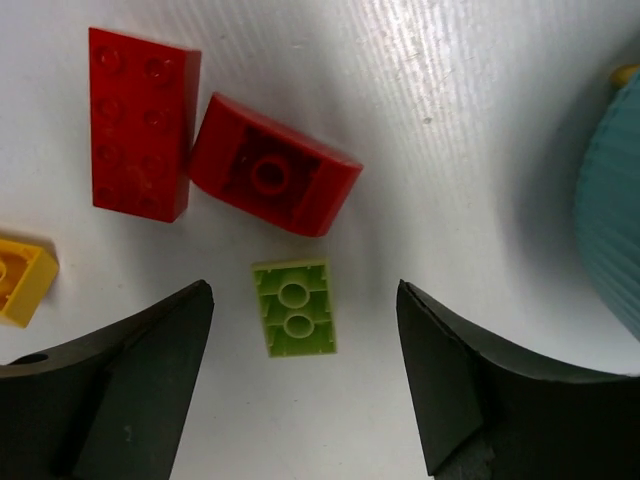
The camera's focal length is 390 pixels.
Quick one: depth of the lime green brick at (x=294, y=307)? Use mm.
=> 166
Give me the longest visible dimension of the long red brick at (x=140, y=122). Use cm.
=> 6.3
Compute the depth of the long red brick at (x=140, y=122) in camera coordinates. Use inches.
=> 5.3
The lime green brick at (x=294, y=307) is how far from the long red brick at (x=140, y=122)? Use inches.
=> 3.6
